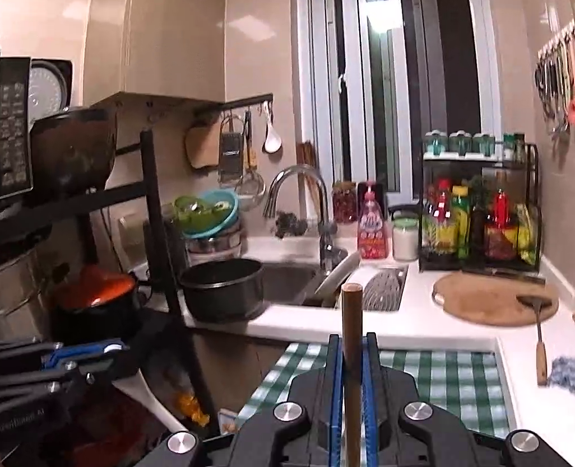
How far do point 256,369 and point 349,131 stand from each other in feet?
3.10

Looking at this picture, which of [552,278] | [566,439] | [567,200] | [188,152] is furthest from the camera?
[188,152]

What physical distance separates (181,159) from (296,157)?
1.710 ft

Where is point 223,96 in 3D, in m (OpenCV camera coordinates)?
(-0.284, -0.576, 1.358)

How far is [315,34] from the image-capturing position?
128.2 cm

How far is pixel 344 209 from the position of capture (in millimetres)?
1278

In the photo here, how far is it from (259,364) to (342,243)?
0.55m

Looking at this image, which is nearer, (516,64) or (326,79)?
(516,64)

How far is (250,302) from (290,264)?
18.74 inches

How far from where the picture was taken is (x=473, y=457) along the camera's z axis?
5.3 centimetres

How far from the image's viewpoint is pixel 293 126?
4.228 feet

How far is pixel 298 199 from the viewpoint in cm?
134.4

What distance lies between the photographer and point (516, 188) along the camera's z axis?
960 millimetres

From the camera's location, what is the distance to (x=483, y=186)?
3.259 ft

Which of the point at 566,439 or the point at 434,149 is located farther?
the point at 434,149

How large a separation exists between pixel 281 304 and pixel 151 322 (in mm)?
378

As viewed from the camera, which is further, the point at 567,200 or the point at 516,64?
the point at 516,64

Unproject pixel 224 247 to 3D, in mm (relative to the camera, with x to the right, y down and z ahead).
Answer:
(-248, 51, 1334)

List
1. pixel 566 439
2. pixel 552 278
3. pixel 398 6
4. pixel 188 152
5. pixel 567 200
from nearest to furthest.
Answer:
pixel 566 439
pixel 567 200
pixel 552 278
pixel 398 6
pixel 188 152

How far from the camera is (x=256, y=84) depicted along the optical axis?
4.275ft

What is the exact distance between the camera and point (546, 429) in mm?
329

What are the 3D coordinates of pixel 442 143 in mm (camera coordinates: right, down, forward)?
(471, -291, 971)

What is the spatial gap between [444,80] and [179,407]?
1466 millimetres
